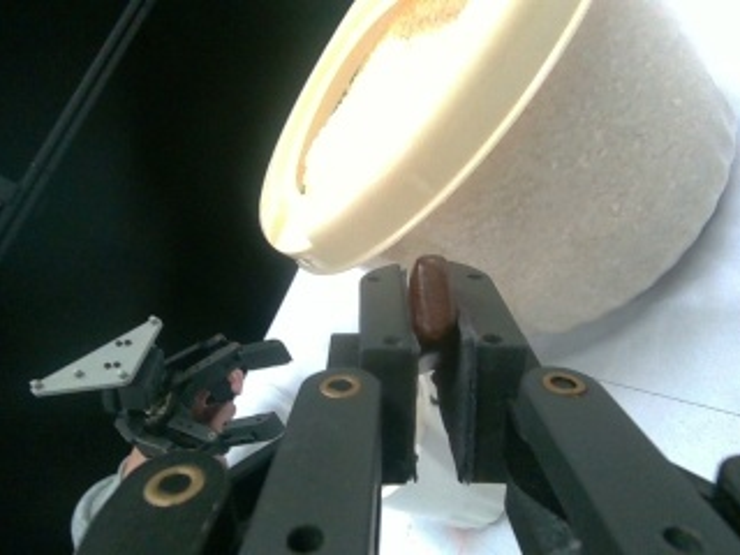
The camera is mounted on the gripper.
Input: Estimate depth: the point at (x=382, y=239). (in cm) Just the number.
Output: 16.6
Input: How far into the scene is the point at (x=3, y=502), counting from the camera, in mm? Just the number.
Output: 1033
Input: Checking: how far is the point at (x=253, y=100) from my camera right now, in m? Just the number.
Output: 1.235
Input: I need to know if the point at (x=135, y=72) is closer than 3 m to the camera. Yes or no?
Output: Yes
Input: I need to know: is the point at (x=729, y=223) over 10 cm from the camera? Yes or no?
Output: Yes
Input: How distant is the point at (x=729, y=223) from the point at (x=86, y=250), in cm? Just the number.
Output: 115.5
